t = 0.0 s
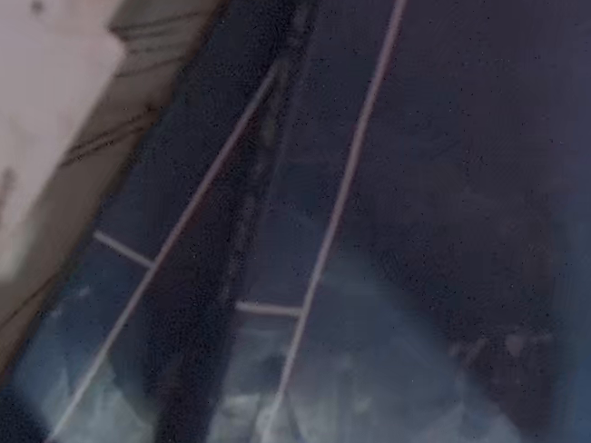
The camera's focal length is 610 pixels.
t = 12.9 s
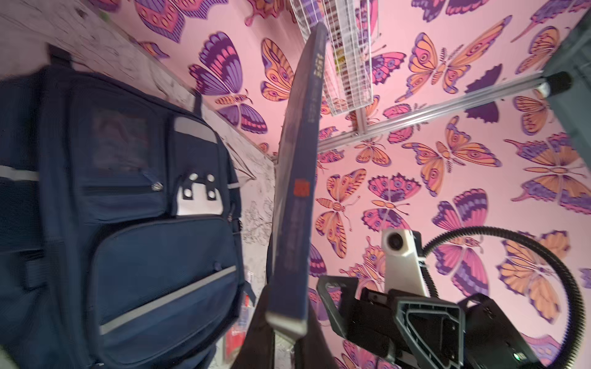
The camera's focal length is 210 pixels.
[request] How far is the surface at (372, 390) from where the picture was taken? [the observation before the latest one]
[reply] 8.6 cm
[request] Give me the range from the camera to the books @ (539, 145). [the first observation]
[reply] 7.7 cm
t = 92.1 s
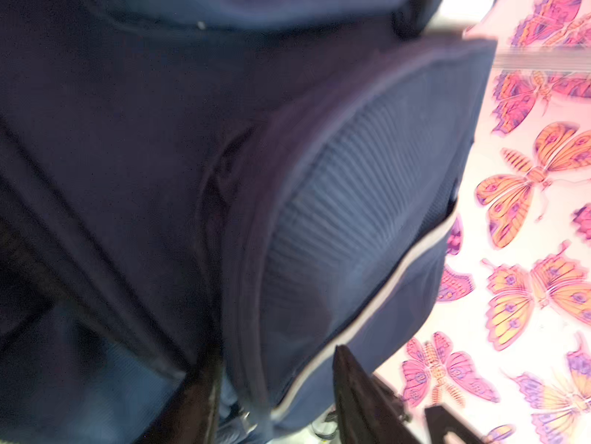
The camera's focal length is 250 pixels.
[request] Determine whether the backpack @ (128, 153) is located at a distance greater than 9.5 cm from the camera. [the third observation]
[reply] no
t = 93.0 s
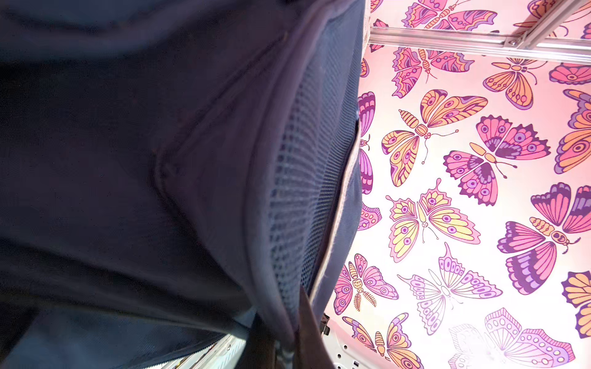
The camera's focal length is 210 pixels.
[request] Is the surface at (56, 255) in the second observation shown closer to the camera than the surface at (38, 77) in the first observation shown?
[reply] no
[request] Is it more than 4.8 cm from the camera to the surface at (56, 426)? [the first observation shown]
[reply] yes
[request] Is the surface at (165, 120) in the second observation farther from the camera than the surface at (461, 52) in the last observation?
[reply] no
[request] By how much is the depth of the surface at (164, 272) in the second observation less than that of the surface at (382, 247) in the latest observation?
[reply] 37.3 cm
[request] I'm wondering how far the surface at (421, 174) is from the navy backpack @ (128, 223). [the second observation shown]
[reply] 81.0 cm
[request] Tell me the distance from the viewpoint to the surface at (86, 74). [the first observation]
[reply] 6.4 cm
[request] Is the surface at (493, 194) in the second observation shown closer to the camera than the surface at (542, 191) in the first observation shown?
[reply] no
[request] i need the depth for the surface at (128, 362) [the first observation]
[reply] 8.3 cm
